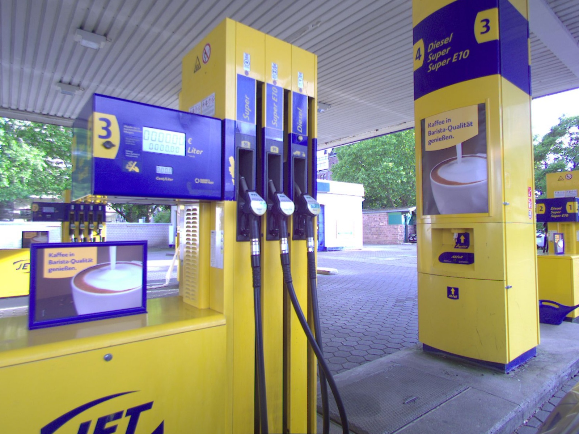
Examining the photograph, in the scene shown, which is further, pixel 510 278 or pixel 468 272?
pixel 468 272

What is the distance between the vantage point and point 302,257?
10914 mm

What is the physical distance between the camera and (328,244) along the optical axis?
23.5 meters

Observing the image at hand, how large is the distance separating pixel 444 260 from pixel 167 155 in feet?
60.1

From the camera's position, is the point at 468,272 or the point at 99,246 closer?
the point at 99,246

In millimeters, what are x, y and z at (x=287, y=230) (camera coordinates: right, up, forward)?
(-49, -407, 10966)

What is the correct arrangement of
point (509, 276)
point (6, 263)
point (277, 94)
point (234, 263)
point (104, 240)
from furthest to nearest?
point (234, 263), point (509, 276), point (104, 240), point (6, 263), point (277, 94)

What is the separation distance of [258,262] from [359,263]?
14.3 feet

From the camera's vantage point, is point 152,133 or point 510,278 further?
point 510,278

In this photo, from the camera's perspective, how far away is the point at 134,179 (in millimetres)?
1409

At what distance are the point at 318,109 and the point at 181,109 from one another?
28.3 inches

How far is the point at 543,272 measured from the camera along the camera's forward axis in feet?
17.2

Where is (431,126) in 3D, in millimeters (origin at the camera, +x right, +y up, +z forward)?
(1460, 895, 3671)

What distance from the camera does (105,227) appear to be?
24.6 ft

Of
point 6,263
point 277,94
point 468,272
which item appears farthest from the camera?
point 468,272

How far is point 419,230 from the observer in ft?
12.6

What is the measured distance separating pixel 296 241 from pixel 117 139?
9517 mm

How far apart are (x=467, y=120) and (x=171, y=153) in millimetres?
3059

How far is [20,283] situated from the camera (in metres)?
6.65

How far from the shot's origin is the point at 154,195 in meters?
1.45

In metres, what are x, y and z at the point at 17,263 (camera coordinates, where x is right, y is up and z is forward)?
(-4.99, -0.83, 6.64)

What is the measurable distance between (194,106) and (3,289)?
283 inches

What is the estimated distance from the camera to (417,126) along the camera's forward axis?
3.87 meters
